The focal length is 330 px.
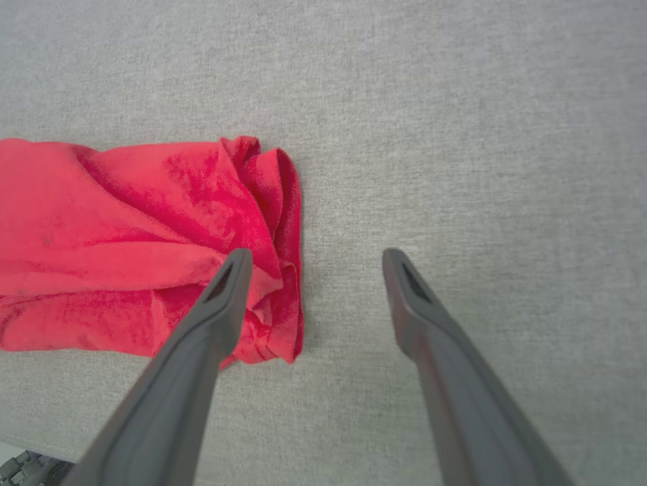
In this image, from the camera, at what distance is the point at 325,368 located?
0.162m

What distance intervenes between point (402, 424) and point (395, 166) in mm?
124

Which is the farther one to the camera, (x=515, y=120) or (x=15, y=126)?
(x=15, y=126)

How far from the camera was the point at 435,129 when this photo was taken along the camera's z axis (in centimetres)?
16.7

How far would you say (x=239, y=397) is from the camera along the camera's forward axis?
0.169 meters

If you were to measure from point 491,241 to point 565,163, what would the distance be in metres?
0.050

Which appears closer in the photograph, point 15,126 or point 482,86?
point 482,86

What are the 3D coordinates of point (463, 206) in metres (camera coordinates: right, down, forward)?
(0.067, -0.017, 0.159)

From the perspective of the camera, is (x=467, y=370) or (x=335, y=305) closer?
(x=467, y=370)

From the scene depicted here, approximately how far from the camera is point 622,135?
15.0 centimetres

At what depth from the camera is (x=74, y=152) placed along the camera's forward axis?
17.9cm

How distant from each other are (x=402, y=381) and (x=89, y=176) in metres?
0.193

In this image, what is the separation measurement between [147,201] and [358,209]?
0.363 ft

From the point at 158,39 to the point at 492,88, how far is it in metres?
0.223

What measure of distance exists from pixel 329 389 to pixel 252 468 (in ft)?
0.193

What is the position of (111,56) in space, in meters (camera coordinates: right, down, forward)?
(-0.158, -0.139, 0.233)

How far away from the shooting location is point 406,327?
0.084m

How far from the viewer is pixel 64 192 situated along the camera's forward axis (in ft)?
0.568

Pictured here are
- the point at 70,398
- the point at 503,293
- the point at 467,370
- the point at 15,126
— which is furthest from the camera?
the point at 15,126

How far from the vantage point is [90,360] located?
195 millimetres

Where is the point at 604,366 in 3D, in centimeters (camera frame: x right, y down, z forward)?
(11.8, 5.2, 13.8)

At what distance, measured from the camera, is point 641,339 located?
0.136 m

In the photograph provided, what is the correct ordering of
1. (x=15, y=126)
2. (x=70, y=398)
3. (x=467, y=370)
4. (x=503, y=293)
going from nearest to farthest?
1. (x=467, y=370)
2. (x=503, y=293)
3. (x=70, y=398)
4. (x=15, y=126)
